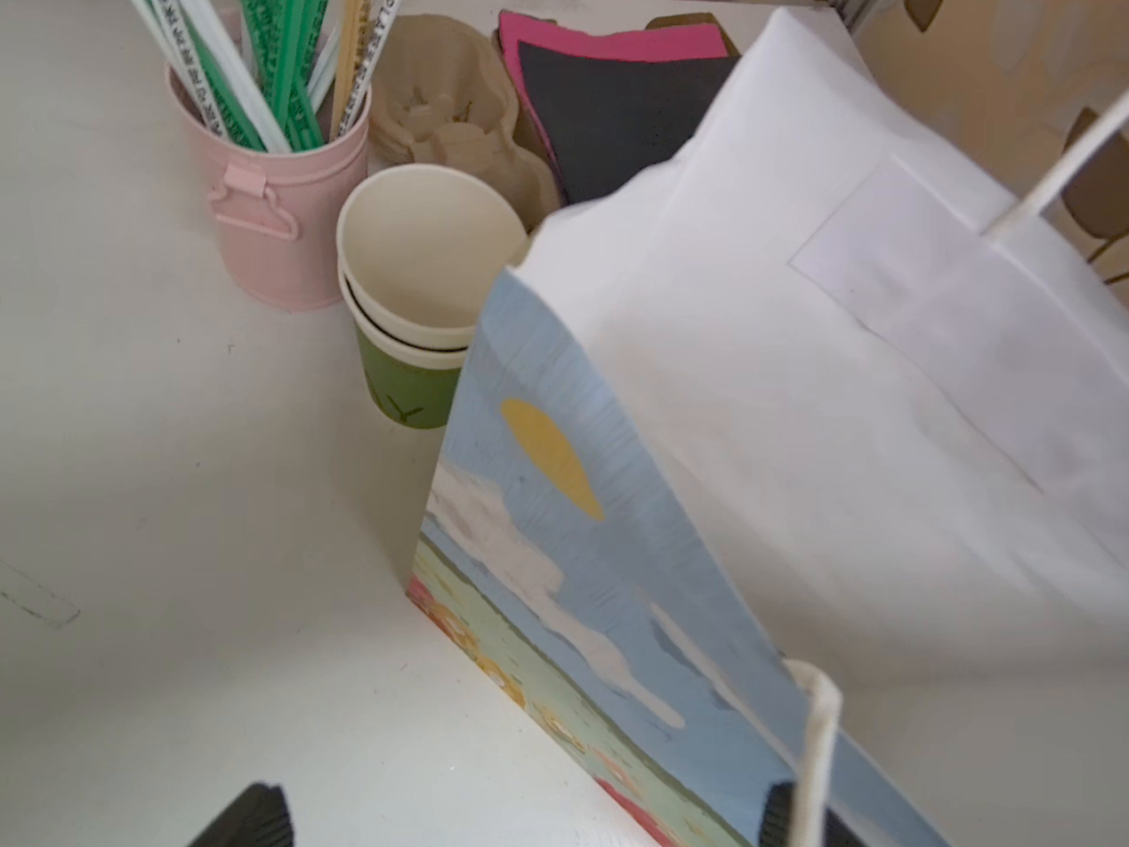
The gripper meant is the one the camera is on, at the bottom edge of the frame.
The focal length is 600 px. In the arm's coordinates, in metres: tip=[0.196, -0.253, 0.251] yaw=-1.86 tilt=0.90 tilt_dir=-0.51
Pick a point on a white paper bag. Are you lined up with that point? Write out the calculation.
White paper bag: pixel (831, 389)
Where the gripper would land if lowered straight down: (396, 778)
Gap right in the picture ~ 0.119 m
Gap up in the picture ~ 0.116 m
Picture right, in the arm's axes = (cos(yaw), sin(yaw)) = (cos(-1.86), sin(-1.86)) = (-0.285, -0.958)
Picture up, in the arm's axes = (-sin(yaw), cos(yaw)) = (0.958, -0.285)
Move = gap right * picture right + gap up * picture up = 0.119 * (-0.285, -0.958) + 0.116 * (0.958, -0.285) = (0.077, -0.147) m
Target = tip + move = (0.196, -0.253) + (0.077, -0.147) = (0.273, -0.400) m
Distance to move = sqrt(0.077**2 + (-0.147)**2) = 0.166 m
Lined up (within 0.02 m)? 0.166 >= 0.02, so no
